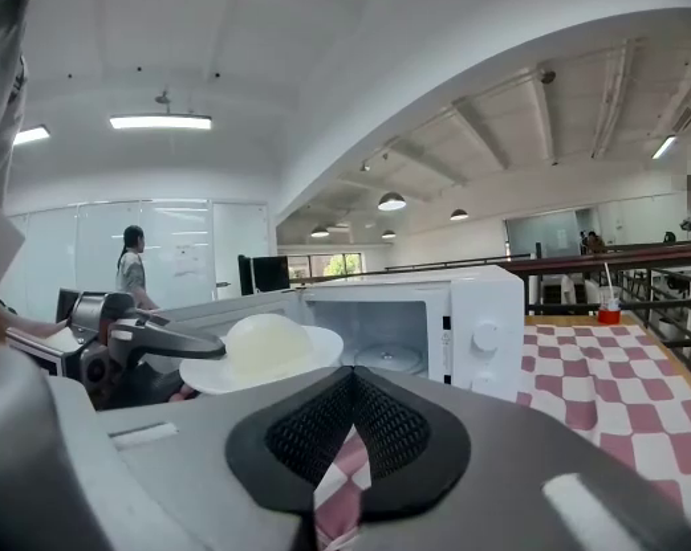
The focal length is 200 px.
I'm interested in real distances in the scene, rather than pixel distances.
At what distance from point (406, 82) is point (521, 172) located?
15.859 ft

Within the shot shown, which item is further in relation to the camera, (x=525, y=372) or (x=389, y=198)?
(x=389, y=198)

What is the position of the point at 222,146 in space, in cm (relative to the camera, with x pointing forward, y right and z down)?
(273.4, -212.2, -216.1)

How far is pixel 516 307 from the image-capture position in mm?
204

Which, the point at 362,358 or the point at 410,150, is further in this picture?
the point at 410,150

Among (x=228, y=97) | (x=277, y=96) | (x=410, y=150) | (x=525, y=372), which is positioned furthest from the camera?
(x=410, y=150)

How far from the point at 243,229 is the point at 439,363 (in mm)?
3504

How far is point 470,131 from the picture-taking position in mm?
2994

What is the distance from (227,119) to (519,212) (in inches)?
253.15

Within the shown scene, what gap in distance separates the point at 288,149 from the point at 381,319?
3.232 meters

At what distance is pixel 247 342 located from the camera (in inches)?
6.60

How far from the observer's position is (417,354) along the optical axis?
0.484 meters

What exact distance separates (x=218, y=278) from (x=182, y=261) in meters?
0.614

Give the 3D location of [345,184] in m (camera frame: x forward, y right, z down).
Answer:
(4.519, -0.011, -2.173)

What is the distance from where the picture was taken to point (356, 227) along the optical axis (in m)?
5.751

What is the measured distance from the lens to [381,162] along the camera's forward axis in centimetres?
382.1

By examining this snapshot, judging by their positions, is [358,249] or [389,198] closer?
[389,198]

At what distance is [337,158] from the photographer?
6.043 ft

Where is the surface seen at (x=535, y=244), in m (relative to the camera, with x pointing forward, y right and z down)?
(3.747, 4.660, -0.711)

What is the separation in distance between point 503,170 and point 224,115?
624.2cm

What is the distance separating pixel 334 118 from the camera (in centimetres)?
180.7

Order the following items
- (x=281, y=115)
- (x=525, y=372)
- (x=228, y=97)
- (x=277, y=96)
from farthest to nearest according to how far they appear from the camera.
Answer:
(x=281, y=115) → (x=277, y=96) → (x=228, y=97) → (x=525, y=372)

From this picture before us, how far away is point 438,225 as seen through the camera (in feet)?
17.451
